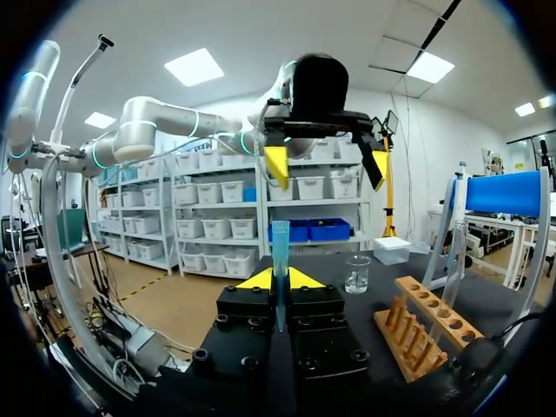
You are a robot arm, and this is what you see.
[INFO] camera-to-surface at (424,150) distance: 2.14 meters
[INFO] measured depth of the surface at (367,212): 2.14 meters
[INFO] line length the surface at (367,212) to the surface at (370,245): 0.47 meters
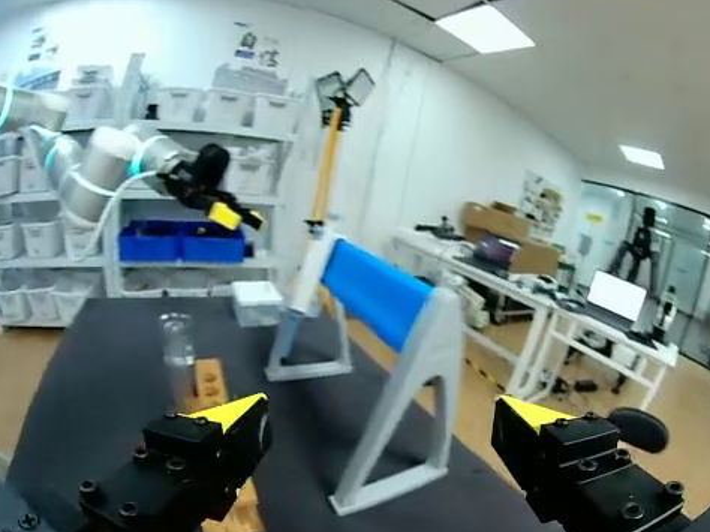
[INFO] camera-to-surface at (381,153) distance: 2.76 meters
[INFO] measured depth of the surface at (426,84): 2.72 meters
[INFO] line length the surface at (381,153) to the surface at (426,84): 0.90 meters
